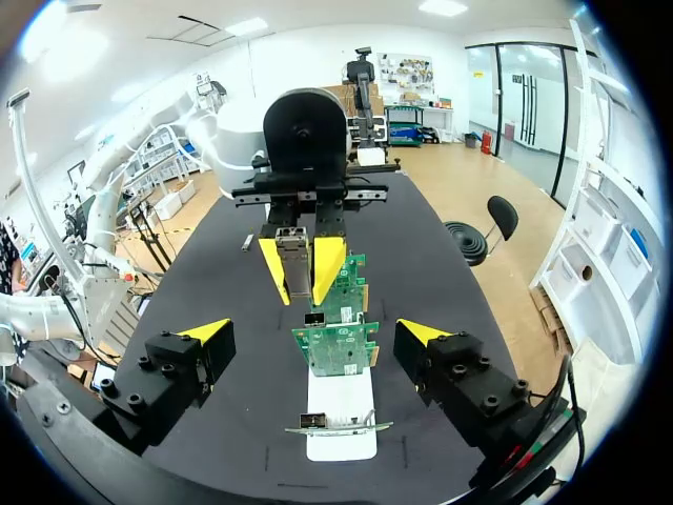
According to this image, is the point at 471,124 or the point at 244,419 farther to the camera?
the point at 471,124

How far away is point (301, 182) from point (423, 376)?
15.8 cm

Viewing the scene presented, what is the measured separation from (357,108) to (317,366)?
86.15 inches

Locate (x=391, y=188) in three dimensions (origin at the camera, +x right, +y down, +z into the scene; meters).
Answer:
(0.204, -0.167, 0.620)

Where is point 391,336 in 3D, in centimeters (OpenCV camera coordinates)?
(9.8, 12.9, 28.6)

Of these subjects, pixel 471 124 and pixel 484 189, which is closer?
pixel 484 189

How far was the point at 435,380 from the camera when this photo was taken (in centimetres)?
6.2

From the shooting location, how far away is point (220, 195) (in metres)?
2.800

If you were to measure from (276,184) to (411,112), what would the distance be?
13.741 feet

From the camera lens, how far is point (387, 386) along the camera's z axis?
230mm

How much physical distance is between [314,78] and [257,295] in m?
3.629

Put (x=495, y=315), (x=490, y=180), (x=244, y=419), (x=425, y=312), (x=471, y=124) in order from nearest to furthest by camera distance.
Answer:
(x=244, y=419) < (x=425, y=312) < (x=495, y=315) < (x=490, y=180) < (x=471, y=124)

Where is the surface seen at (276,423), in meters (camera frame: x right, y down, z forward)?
(-0.058, 0.220, 0.204)

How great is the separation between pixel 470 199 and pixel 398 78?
2723mm

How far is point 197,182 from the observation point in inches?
139.95

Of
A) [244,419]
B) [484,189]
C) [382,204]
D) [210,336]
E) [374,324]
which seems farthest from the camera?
[484,189]

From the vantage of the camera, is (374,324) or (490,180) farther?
(490,180)

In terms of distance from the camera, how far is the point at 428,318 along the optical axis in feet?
0.971

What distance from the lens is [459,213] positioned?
5.696 ft

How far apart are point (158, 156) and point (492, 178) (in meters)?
6.247

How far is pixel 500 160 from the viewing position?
9.043 ft

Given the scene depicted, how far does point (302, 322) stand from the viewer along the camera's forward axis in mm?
326

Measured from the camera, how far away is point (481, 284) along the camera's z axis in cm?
113.3
